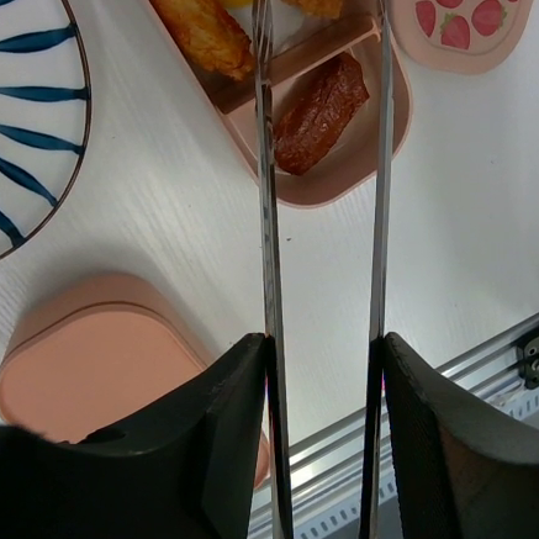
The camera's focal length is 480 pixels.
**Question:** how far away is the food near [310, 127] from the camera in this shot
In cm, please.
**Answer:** Around 28.1 centimetres.

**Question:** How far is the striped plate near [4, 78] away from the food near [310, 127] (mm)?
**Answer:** Around 154 millimetres.

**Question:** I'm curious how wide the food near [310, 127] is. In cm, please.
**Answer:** About 3.1 centimetres across.

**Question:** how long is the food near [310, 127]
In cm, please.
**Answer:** 7.4 centimetres.

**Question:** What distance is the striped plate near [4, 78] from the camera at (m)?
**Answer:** Maybe 0.226 metres.

